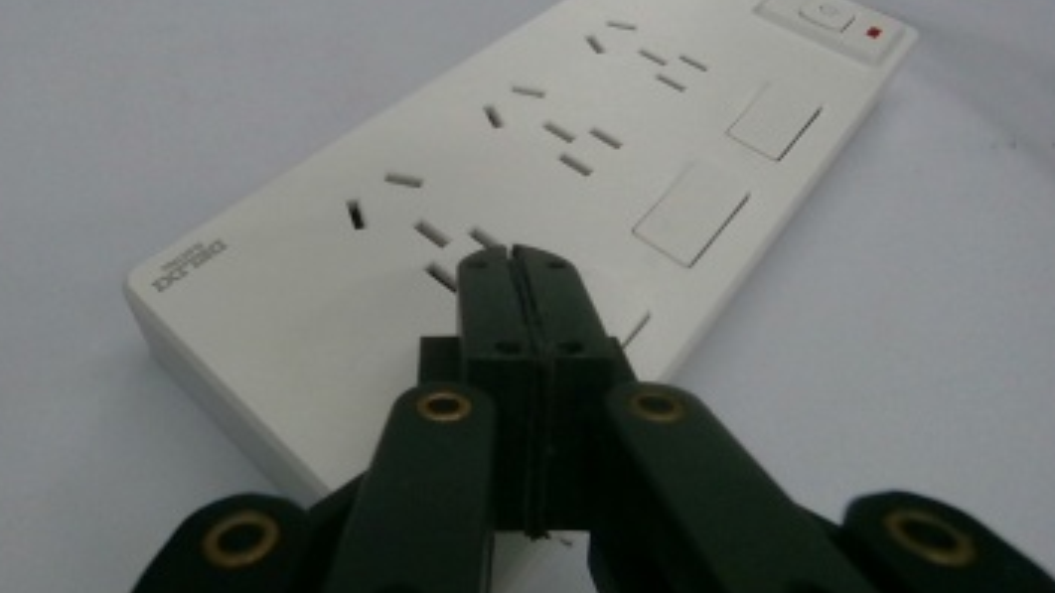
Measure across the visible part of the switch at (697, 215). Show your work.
Actual size ≈ 1.3 cm
Endpoints: (668, 191), (716, 231)
Apparent size = √((716 - 668)² + (231 - 191)²) = 62 px
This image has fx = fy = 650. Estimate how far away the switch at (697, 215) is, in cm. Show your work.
Distance = focal length × actual size / apparent size = 650 × 1.3 / 62 = 13.6 cm
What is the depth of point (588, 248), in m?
0.130
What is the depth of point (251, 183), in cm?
16.8
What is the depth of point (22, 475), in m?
0.119
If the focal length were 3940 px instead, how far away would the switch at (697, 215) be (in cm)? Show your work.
Distance = focal length × actual size / apparent size = 3940 × 1.3 / 62 = 82.6 cm
